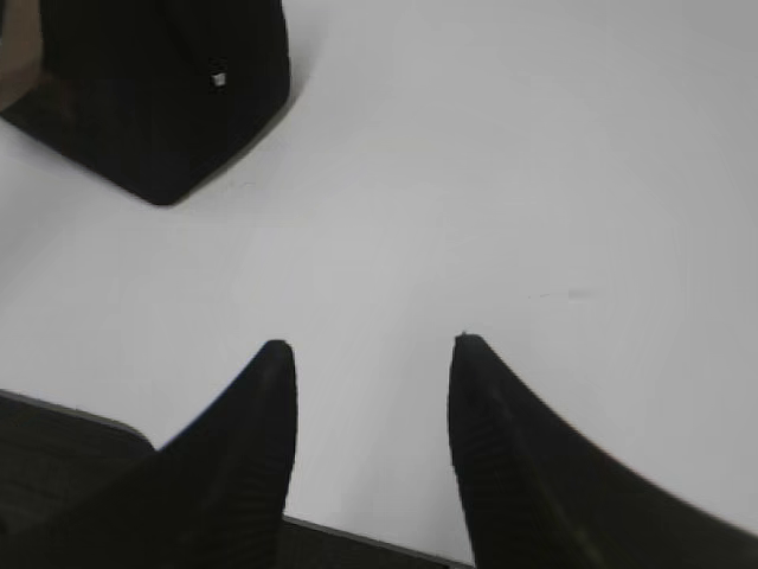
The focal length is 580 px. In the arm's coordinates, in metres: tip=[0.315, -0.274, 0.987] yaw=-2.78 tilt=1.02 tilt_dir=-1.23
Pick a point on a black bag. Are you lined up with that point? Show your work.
Black bag: pixel (151, 89)
Where the gripper would land if it went straight down: (353, 540)
Error right in the picture ~ -0.117 m
Error up in the picture ~ 0.217 m
Picture right, in the arm's axes = (cos(yaw), sin(yaw)) = (cos(-2.78), sin(-2.78)) = (-0.935, -0.354)
Picture up, in the arm's axes = (-sin(yaw), cos(yaw)) = (0.354, -0.935)
Move = error right * picture right + error up * picture up = -0.117 * (-0.935, -0.354) + 0.217 * (0.354, -0.935) = (0.186, -0.161) m
New position = tip + move = (0.315, -0.274) + (0.186, -0.161) = (0.501, -0.435) m
Distance to move = sqrt(0.186**2 + (-0.161)**2) = 0.246 m
Lined up (within 0.02 m)? 0.246 >= 0.02, so no
